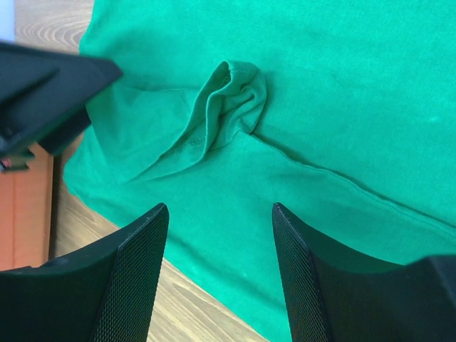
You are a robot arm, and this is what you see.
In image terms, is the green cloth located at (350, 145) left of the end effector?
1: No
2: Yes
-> 1
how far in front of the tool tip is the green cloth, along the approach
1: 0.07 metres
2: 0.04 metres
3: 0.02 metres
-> 2
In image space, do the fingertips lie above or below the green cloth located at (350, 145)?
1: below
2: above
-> 1
